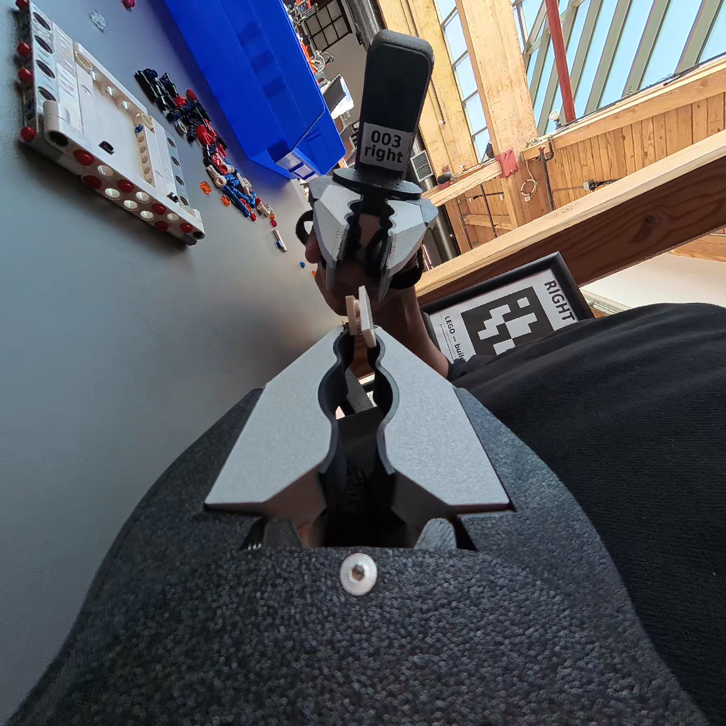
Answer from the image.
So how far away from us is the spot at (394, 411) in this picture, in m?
0.087
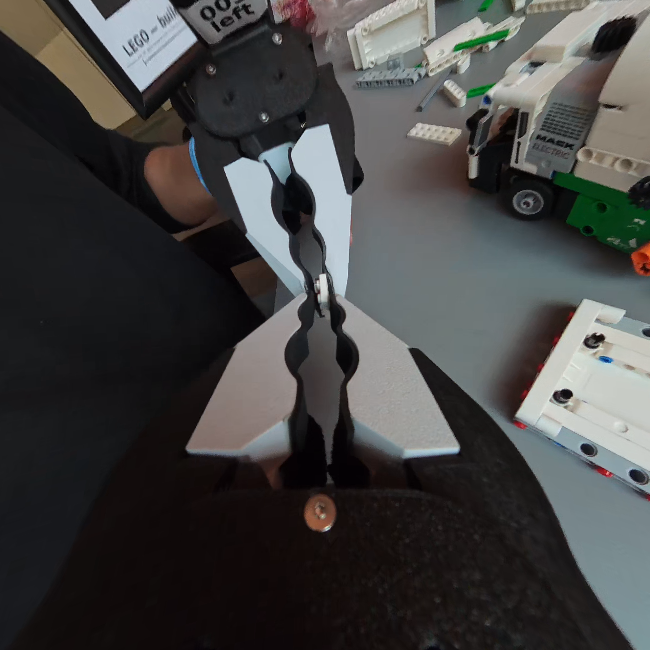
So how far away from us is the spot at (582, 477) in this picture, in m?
0.122
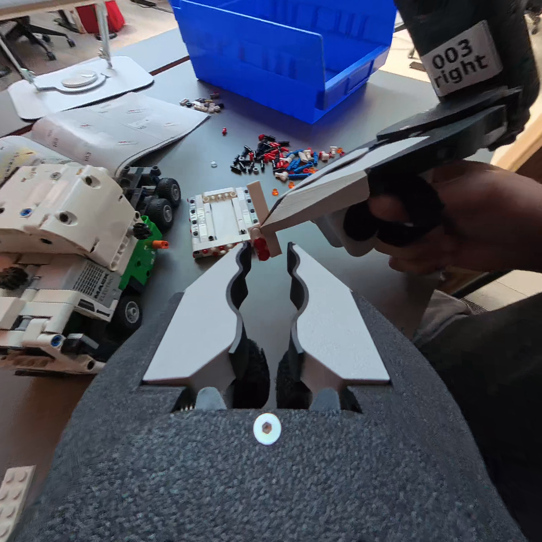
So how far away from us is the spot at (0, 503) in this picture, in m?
0.139
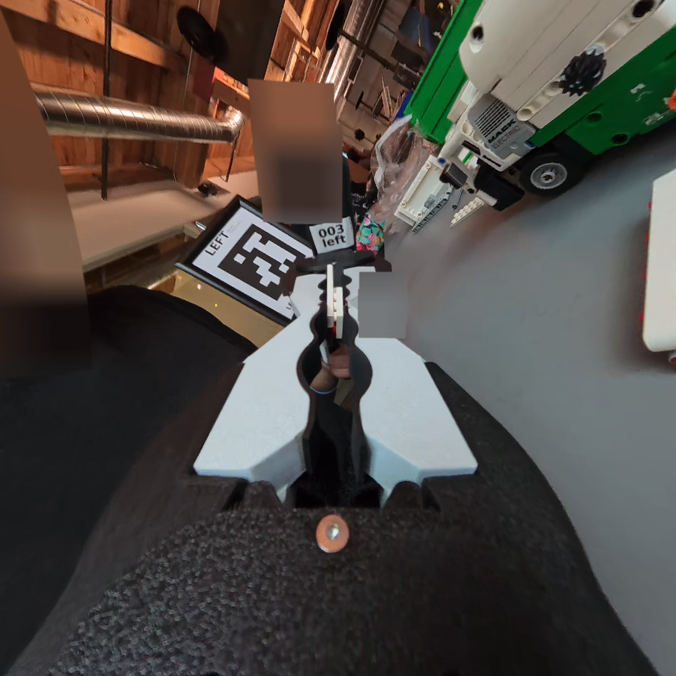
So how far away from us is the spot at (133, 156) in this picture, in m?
3.372
